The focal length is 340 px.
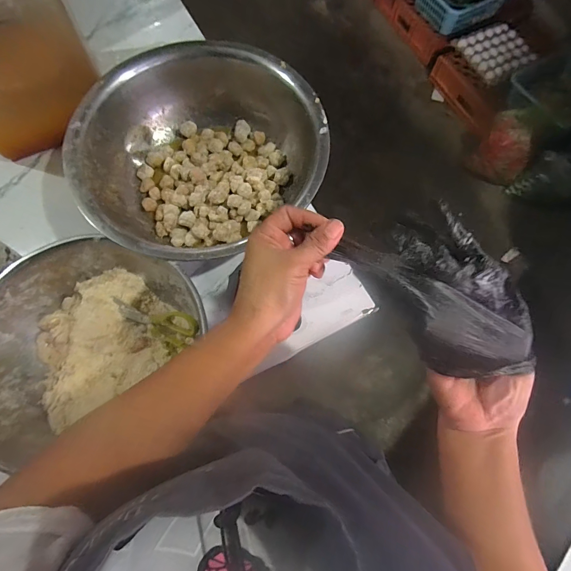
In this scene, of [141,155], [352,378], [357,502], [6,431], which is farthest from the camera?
[352,378]

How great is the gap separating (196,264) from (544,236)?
1681 mm

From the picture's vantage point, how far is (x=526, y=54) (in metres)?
1.45

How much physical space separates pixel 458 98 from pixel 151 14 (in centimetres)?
134.9

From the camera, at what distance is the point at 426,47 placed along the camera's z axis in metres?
1.65

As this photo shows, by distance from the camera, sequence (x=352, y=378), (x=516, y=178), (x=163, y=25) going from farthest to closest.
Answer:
(x=516, y=178), (x=352, y=378), (x=163, y=25)

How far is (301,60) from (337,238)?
189.9cm

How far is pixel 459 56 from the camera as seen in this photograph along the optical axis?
5.005 ft

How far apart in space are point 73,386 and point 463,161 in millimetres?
1542

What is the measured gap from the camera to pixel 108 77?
595 mm

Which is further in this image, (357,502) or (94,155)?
(94,155)

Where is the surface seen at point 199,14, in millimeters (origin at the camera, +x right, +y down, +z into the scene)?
(-416, -1312, 1659)

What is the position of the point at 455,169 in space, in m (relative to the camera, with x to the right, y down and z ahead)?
(0.711, -0.486, 1.434)

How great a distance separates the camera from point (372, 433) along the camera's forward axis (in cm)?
117.8

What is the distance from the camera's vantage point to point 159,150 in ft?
2.21

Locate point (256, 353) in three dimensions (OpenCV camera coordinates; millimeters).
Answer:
(-23, 55, 275)

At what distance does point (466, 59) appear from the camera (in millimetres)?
1497

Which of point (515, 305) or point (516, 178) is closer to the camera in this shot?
point (515, 305)

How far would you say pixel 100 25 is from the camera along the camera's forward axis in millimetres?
816

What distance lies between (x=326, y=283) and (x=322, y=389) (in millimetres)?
657

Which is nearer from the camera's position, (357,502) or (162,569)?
(162,569)

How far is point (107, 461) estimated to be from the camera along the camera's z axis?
236 mm

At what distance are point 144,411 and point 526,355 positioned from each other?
0.30 metres
